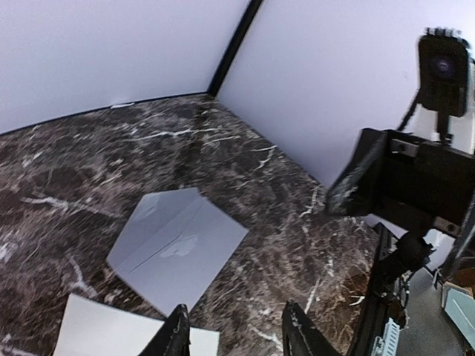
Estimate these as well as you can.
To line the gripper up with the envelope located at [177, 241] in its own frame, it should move 3 in left and 6 in down.
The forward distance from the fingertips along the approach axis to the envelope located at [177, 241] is 9 in.
